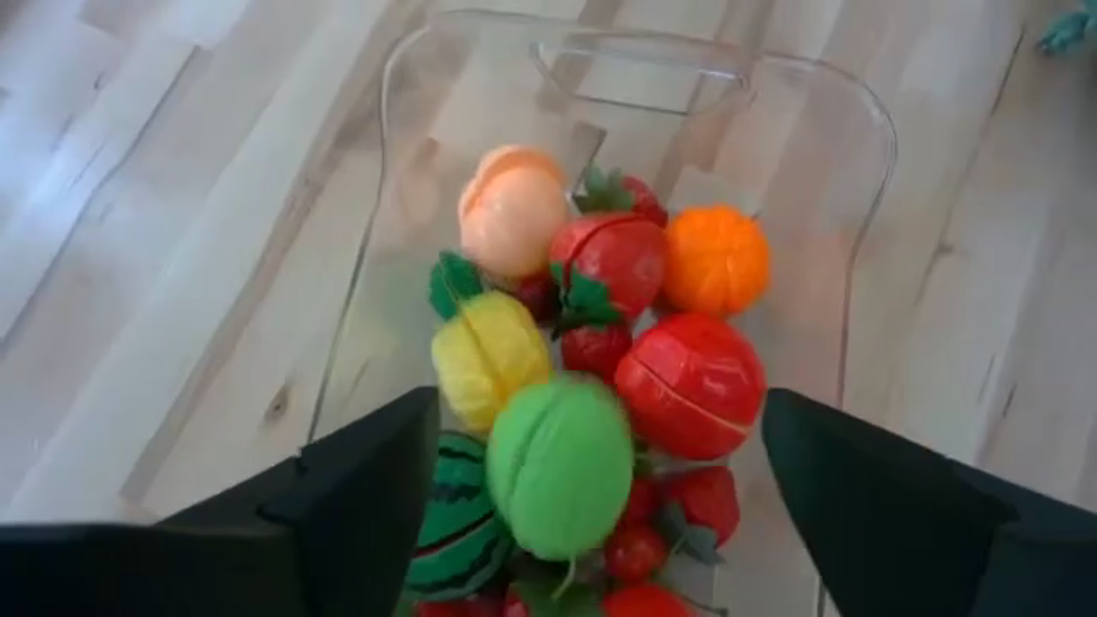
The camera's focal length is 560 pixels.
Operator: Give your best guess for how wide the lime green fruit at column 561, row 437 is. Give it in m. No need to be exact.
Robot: 0.05 m.
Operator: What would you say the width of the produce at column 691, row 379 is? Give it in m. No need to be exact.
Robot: 0.05 m.
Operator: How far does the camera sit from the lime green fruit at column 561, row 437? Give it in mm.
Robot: 185 mm.
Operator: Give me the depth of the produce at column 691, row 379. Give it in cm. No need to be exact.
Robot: 21 cm.
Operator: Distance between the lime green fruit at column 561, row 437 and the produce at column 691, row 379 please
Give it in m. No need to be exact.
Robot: 0.06 m.
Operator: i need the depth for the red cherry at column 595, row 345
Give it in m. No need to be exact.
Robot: 0.23 m.
